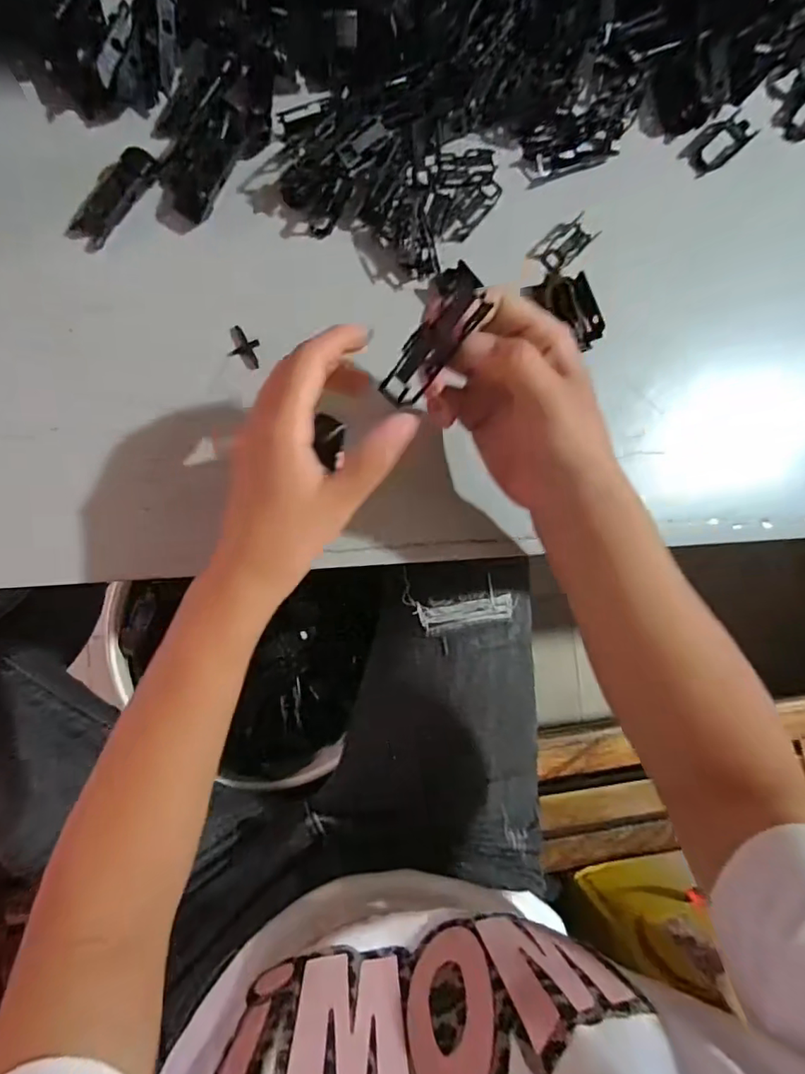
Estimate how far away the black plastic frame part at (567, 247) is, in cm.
36.5
